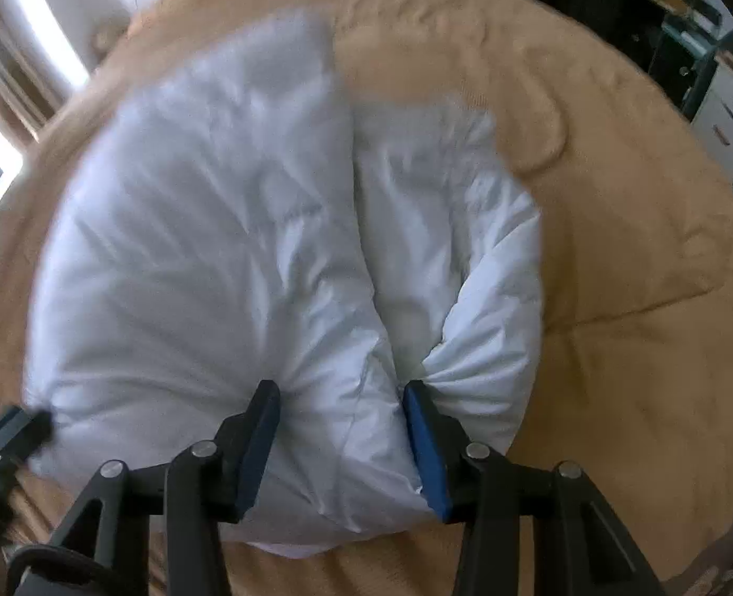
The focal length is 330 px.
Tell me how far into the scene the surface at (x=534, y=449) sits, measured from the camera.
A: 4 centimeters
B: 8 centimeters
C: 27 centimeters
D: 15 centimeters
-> D
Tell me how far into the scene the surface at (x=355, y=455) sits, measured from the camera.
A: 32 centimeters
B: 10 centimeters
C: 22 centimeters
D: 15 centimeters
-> B
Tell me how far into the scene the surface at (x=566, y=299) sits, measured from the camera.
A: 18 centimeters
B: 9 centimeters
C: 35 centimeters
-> A
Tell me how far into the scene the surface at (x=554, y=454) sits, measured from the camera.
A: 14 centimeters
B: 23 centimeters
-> A
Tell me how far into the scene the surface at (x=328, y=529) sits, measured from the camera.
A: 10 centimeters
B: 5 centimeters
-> A
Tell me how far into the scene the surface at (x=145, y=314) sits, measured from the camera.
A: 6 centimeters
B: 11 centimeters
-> B
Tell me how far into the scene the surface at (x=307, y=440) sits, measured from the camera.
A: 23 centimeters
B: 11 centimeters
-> B
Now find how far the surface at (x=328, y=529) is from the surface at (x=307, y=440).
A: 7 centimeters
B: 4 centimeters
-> B
